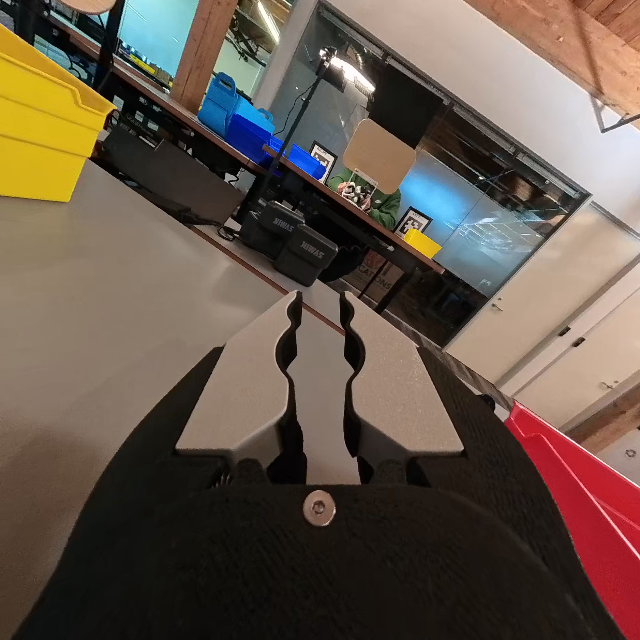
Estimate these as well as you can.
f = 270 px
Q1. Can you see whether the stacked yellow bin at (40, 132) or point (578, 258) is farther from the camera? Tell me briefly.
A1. Point (578, 258), by depth.

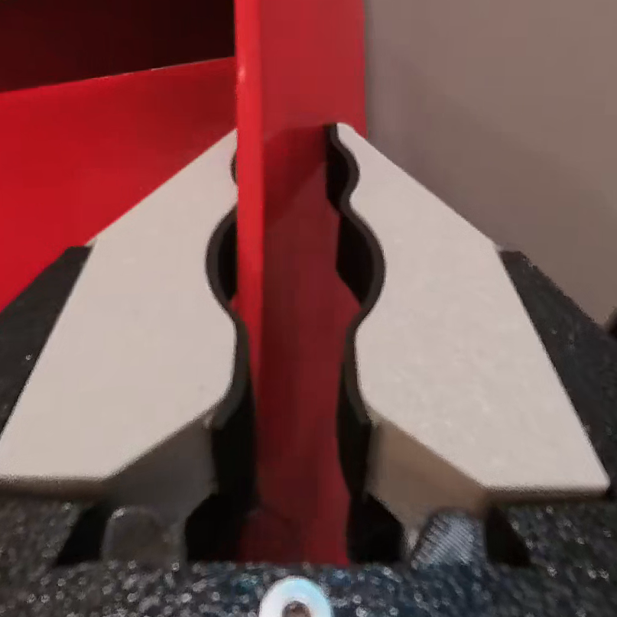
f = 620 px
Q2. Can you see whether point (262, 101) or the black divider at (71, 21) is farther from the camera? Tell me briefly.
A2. The black divider at (71, 21), by depth.

